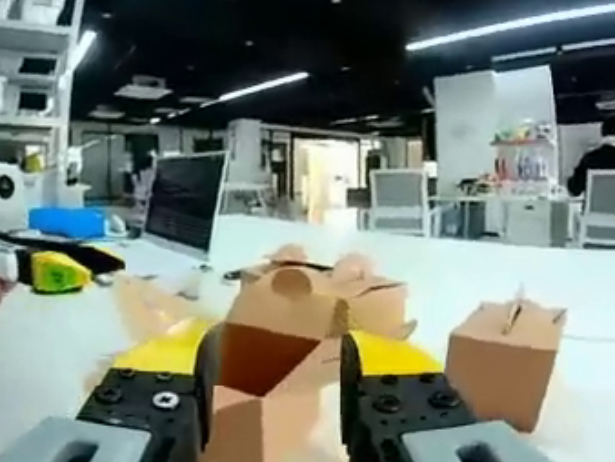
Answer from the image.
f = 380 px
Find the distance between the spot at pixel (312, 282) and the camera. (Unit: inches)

Roughly 13.8 inches.

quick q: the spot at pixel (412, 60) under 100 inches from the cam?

No

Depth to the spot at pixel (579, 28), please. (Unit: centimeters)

The depth is 317.1 centimeters.

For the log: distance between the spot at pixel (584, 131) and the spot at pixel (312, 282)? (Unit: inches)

Approximately 234.1 inches.

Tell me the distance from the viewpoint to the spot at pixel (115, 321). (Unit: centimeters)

I'd estimate 49.9 centimeters.

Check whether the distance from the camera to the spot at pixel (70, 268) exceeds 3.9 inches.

Yes

